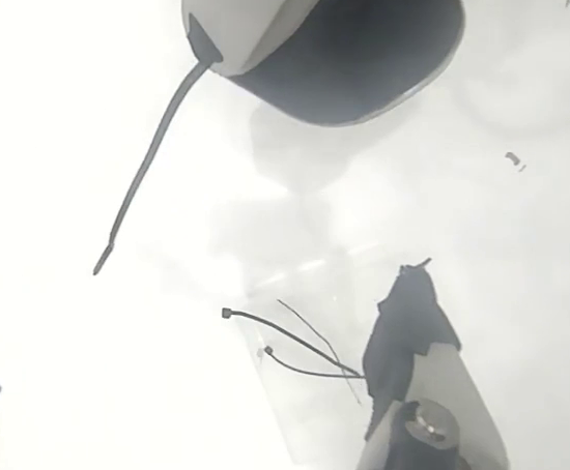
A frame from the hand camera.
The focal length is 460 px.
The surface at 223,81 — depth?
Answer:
28.0 cm.
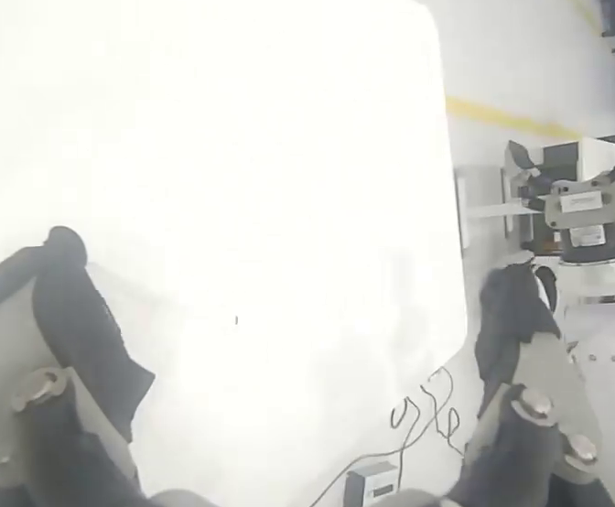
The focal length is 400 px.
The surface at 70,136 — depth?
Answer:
29.0 cm.
